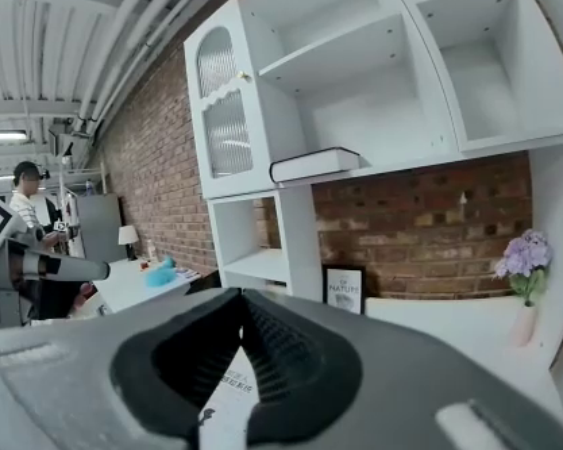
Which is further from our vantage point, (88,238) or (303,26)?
(88,238)

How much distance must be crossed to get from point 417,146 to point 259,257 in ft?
2.092

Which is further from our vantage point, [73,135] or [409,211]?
[73,135]

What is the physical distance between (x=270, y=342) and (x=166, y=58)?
1.845 metres

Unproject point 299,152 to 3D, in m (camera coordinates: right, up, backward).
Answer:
(0.063, 0.237, -0.648)

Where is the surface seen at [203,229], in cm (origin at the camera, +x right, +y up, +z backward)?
(-48.5, -3.4, -121.9)

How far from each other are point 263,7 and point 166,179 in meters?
1.267

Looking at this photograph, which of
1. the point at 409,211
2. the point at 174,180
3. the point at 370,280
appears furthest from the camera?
the point at 174,180

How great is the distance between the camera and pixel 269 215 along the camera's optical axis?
93.7 cm

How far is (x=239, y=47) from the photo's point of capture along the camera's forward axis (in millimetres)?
449

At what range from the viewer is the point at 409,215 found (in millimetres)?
652

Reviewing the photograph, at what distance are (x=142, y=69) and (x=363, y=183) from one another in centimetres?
205.5

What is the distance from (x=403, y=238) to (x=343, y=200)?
0.802 feet

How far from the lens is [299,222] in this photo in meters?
0.621

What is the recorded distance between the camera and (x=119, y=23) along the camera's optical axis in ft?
2.127

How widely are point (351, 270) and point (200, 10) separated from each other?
172.3 centimetres

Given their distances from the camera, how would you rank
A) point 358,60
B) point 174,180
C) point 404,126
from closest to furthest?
point 358,60 → point 404,126 → point 174,180

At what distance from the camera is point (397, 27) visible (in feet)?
1.044

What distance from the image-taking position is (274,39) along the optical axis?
1.875ft

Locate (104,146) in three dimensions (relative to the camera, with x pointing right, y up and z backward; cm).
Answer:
(-251.8, 106.2, -209.8)

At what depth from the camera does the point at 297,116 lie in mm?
663

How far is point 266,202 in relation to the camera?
3.038 ft

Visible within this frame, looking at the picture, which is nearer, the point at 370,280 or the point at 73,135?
the point at 370,280
